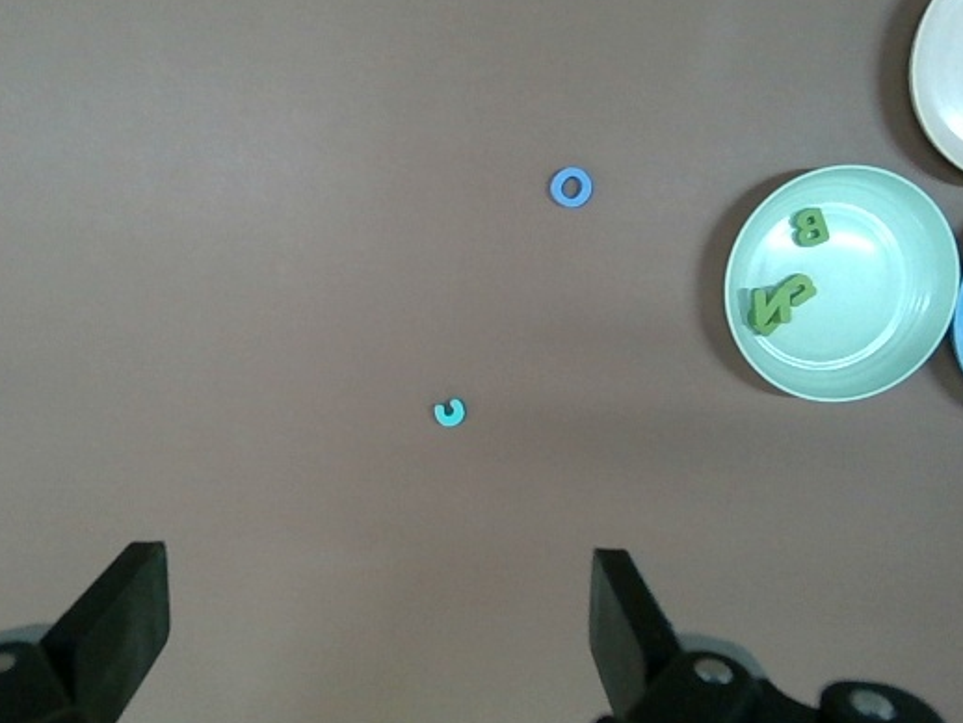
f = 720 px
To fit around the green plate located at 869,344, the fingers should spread 19.5cm.
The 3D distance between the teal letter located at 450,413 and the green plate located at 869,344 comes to 37.0cm.
